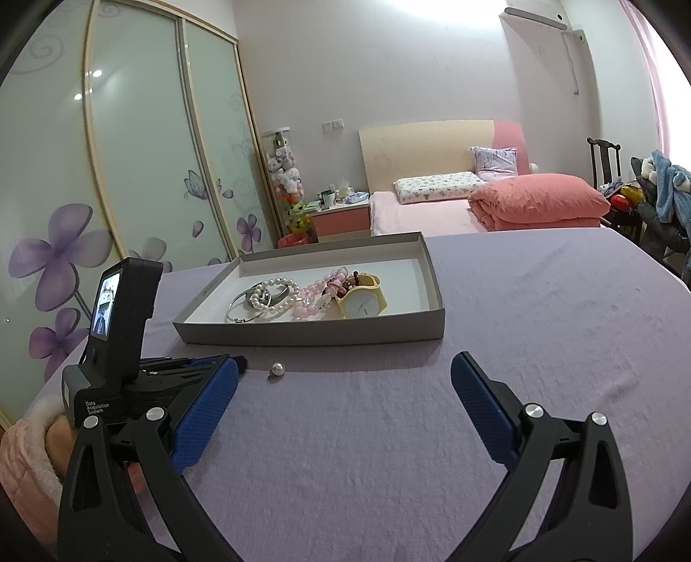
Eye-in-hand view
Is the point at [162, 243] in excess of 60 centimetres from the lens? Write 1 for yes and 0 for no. 1
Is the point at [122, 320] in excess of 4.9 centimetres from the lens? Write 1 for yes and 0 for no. 1
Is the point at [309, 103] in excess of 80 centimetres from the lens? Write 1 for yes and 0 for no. 1
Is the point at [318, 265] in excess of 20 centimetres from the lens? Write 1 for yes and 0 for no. 1
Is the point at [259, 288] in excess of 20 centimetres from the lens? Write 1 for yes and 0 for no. 1
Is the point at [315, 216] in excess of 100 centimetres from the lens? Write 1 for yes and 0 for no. 1
